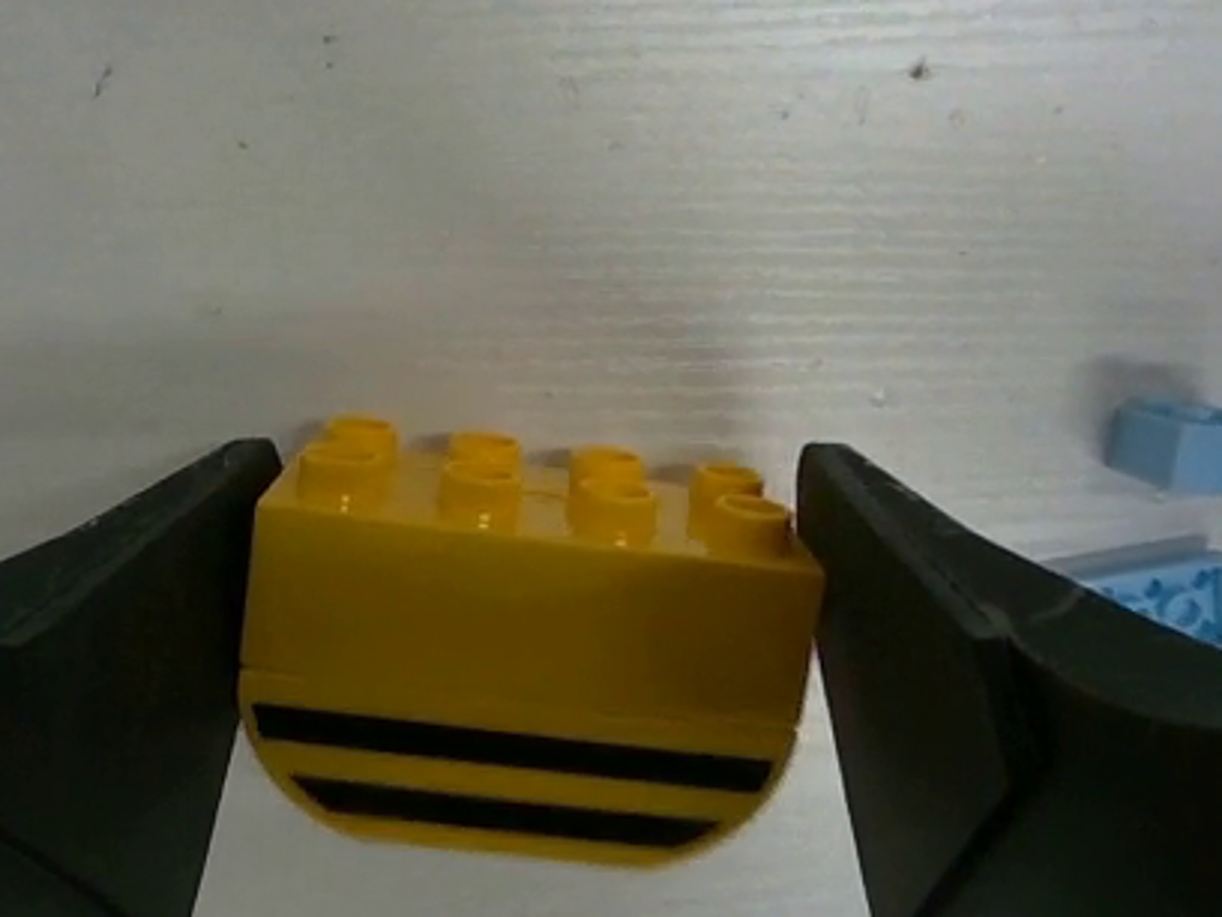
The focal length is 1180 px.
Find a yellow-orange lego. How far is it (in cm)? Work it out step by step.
Pixel: (510, 654)
Endpoints: (247, 612), (803, 680)
Apparent span = sqrt((803 - 247)^2 + (680 - 612)^2) = 560 px
Actual span ≈ 6.2 cm
Distance = focal length * actual span / apparent span = 1180 * 6.2 / 560 = 13.1 cm
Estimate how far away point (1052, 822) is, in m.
0.074
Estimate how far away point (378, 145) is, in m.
0.154
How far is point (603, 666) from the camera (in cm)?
12.9
